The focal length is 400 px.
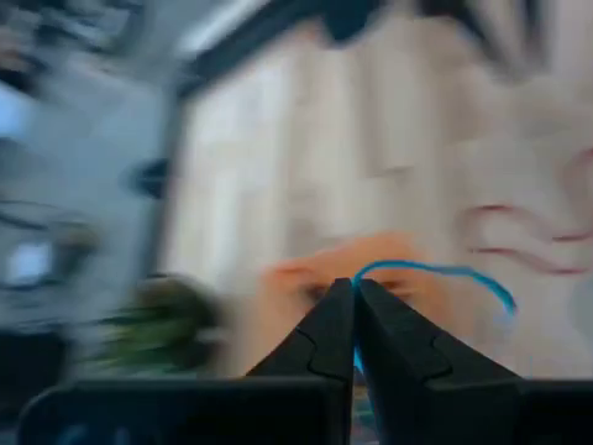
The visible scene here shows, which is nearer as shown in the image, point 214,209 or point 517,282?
point 517,282

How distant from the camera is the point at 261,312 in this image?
0.301 metres

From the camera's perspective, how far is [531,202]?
26.0cm

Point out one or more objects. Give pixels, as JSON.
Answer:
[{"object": "teal rubber band", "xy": [492, 284]}]

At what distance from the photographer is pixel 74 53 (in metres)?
3.650

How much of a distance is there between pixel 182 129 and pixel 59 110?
4047mm

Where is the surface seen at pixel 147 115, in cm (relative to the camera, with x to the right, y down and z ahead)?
(-101.9, -73.4, 280.8)

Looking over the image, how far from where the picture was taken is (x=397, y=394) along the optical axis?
6.8cm

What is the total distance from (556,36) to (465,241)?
17.1 centimetres

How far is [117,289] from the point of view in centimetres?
217.0

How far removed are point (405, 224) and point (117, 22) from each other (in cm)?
388.7

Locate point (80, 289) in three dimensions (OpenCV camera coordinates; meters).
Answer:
(-1.296, 0.407, 2.470)

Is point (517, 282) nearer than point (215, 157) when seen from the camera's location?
Yes

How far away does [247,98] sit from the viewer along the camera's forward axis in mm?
545

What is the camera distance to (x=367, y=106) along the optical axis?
1.289 feet

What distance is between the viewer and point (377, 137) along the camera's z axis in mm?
371

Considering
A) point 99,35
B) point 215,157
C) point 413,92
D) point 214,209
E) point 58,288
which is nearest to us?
point 413,92

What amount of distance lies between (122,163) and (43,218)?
108.7 cm
